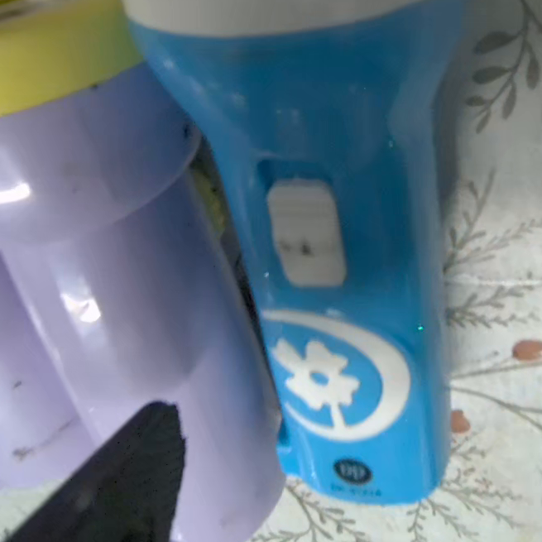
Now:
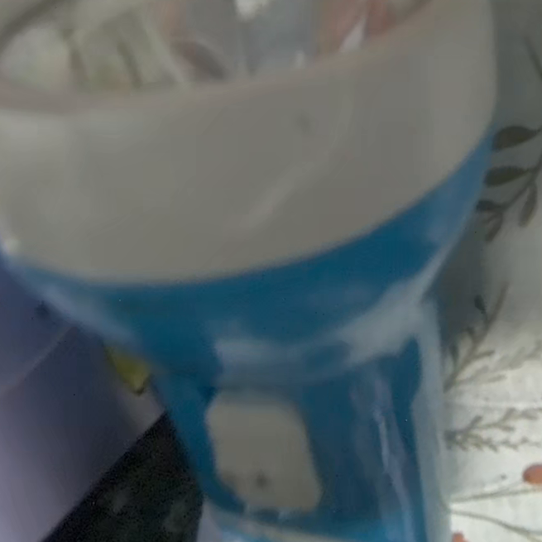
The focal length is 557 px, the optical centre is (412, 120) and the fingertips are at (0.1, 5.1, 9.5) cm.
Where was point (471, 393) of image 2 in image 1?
[467, 272]
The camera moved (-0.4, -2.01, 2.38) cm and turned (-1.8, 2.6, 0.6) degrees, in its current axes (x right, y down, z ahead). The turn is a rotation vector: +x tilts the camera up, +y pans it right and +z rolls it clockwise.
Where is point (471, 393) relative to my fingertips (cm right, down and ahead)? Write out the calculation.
In image 1: (467, 272)
Lens distortion: small
With the camera's turn undone = (467, 272) rotated by (1.8, -2.6, -0.6) degrees = (443, 252)
Shift in y = 252 - 393 = -141 px
Pixels from centre = 252 - 120 = 132 px
Depth = (focal length · move down - pixels from centre · move ahead) / shift = (557 · (-2.01) - 132 · 2.38) / (-141) = (-1119.57 - 314.16) / (-141) = -1433.73 / (-141) = 10.2 cm
Right of the camera ≈ 1.1 cm
Down from the camera ≈ 4.6 cm
Offset = (right, down, depth) - fingertips = (1.1, 4.6, 10.2) - (0.1, 5.1, 9.5) = (1.0, -0.5, 0.7) cm
Between the fingers? maybe
